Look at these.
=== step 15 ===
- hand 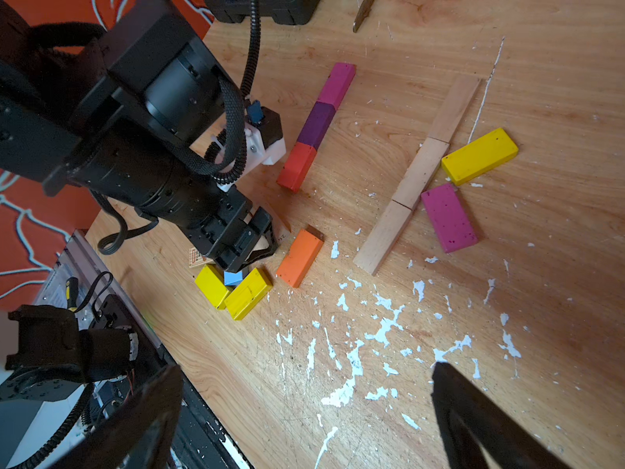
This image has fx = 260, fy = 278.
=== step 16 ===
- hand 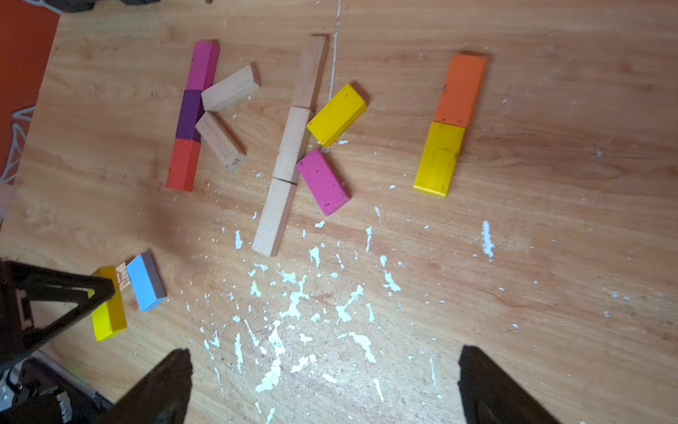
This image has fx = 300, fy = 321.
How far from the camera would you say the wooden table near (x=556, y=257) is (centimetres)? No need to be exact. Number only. 25
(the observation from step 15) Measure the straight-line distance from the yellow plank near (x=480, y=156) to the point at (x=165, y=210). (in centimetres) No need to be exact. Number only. 30
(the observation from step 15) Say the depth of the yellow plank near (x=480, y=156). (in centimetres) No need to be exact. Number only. 26
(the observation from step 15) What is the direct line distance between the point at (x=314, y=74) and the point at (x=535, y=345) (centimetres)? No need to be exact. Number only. 40
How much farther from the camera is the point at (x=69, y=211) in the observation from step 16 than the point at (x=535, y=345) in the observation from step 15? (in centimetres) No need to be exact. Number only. 22
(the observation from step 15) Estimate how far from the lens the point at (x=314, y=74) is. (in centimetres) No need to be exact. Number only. 39
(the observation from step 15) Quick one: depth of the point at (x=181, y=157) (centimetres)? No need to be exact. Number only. 20
